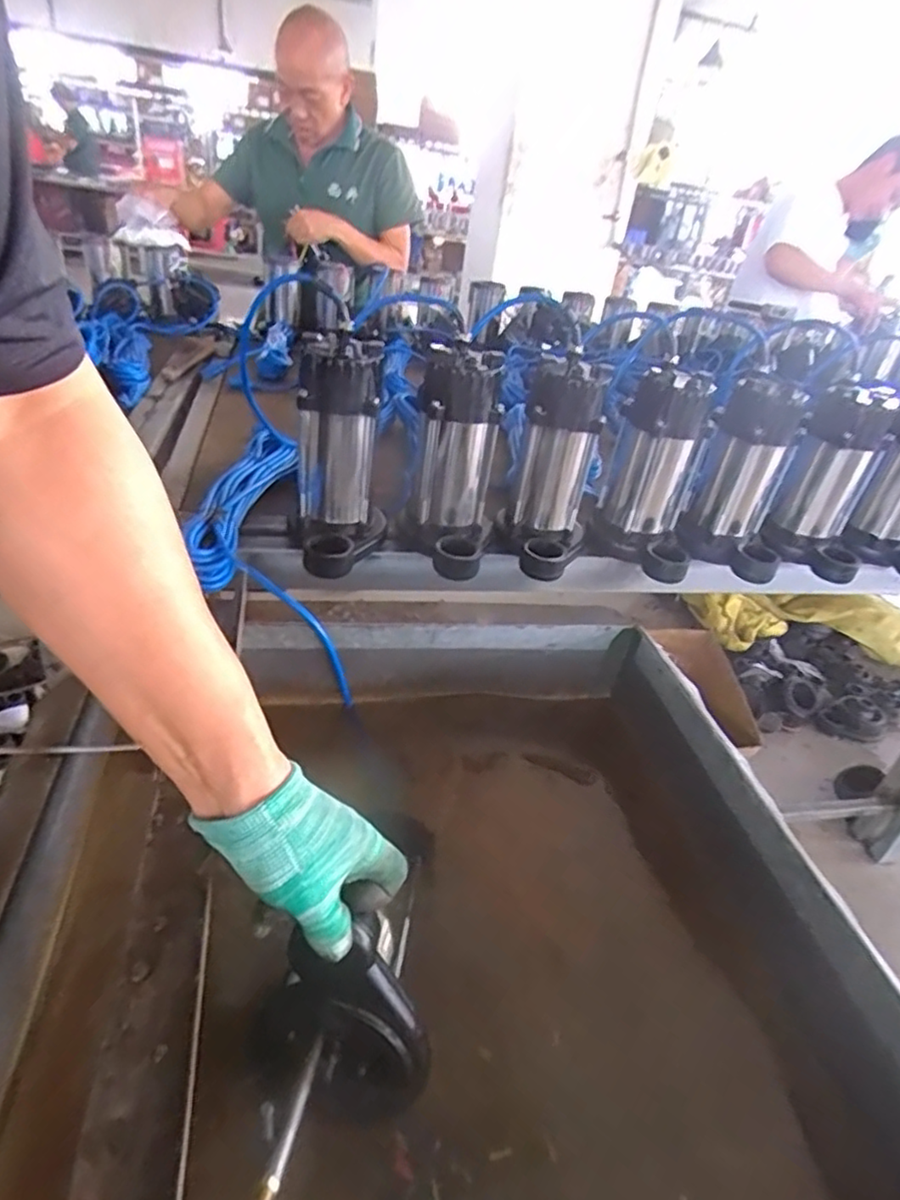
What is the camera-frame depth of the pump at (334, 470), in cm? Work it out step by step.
Opposite edges: (340, 332), (338, 577)
True span across the line of sight ≈ 27.4 cm
Span in the image = √((340 − 338)² + (577 − 332)²) = 245 px
Focal length ≈ 640 px
Depth = focal length × true span ÷ span in the image = 640 × 27.4 ÷ 245 = 71.6 cm
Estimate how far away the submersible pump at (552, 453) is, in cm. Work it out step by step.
Opposite edges: (575, 351), (530, 577)
True span across the line of sight ≈ 28.2 cm
Span in the image = √((575 − 530)² + (577 − 351)²) = 230 px
Depth = focal length × true span ÷ span in the image = 640 × 28.2 ÷ 230 = 78.5 cm
